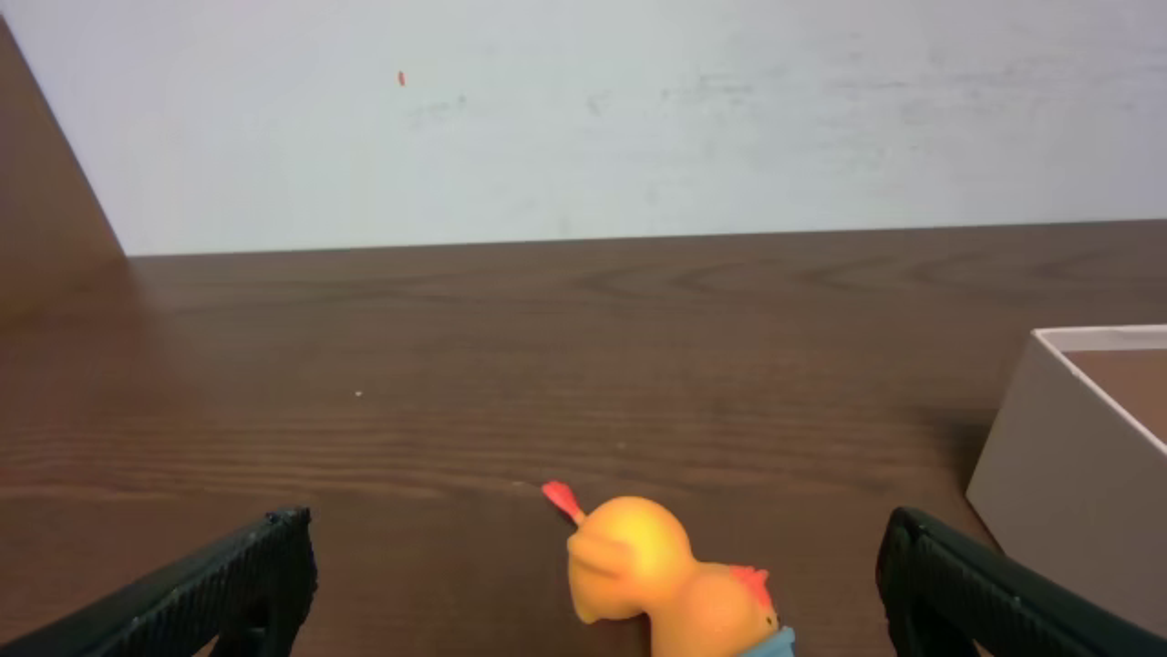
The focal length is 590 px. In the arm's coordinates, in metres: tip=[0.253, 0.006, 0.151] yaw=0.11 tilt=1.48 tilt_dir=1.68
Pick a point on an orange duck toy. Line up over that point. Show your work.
Orange duck toy: pixel (639, 573)
Where the gripper would land: below the picture
Offset right in the picture ≈ 0.015 m
Offset up in the picture ≈ 0.082 m
Picture right, in the arm's axes = (cos(yaw), sin(yaw)) = (cos(0.11), sin(0.11)) = (0.994, 0.110)
Picture up, in the arm's axes = (-sin(yaw), cos(yaw)) = (-0.110, 0.994)
Move = offset right × picture right + offset up × picture up = 0.015 × (0.994, 0.110) + 0.082 × (-0.110, 0.994) = (0.006, 0.083) m
Target = tip + move = (0.253, 0.006) + (0.006, 0.083) = (0.259, 0.089) m
Distance to move = √(0.006² + 0.083²) = 0.083 m
Lined up before moving (within 0.02 m)? 0.083 ≥ 0.02, so no
